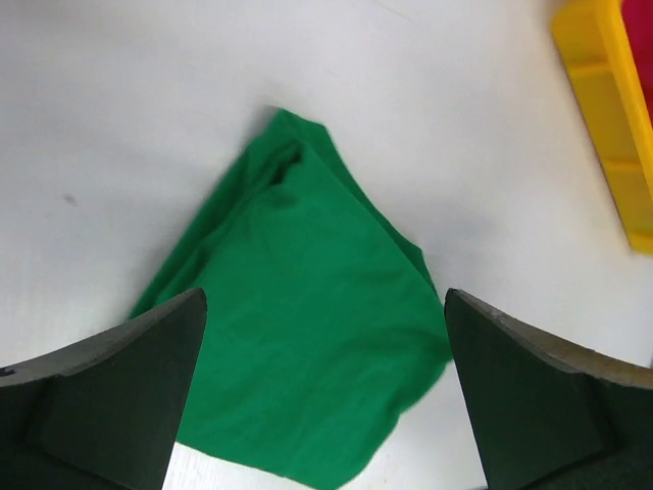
remaining fingertip advance to the yellow tray - 0.27 meters
